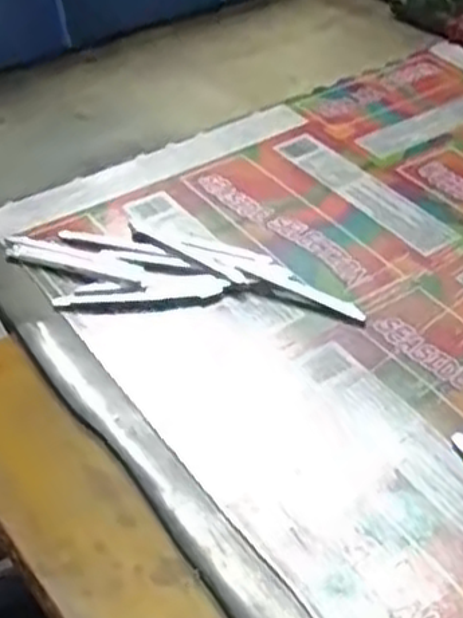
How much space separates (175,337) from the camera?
46.1 centimetres

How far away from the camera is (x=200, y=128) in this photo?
644 mm

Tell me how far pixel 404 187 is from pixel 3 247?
24.7 cm

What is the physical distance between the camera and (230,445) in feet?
1.303

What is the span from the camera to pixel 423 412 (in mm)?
413

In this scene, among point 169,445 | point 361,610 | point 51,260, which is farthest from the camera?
point 51,260

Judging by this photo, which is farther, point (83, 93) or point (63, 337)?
point (83, 93)

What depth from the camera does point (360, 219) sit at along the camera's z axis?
53.2 centimetres

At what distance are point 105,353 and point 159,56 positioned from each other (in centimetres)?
34.7

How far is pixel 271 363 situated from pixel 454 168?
212mm

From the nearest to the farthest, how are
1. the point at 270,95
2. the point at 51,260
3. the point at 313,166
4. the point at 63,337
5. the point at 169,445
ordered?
the point at 169,445 → the point at 63,337 → the point at 51,260 → the point at 313,166 → the point at 270,95

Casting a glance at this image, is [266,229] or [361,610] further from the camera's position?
[266,229]

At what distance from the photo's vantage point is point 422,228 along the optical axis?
0.519 m

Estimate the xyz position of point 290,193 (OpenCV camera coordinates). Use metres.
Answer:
(0.038, -0.072, 0.558)

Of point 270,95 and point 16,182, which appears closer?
point 16,182

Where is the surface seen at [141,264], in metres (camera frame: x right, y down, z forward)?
(-0.050, -0.025, 0.507)

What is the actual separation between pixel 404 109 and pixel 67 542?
40.3cm

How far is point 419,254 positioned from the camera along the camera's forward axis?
50.5cm

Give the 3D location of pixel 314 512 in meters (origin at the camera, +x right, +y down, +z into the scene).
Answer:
(0.036, 0.087, 0.370)

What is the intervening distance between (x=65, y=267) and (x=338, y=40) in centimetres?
33.9

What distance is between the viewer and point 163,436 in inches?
16.24

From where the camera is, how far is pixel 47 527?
38.0 centimetres

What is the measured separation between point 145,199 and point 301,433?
22.2cm
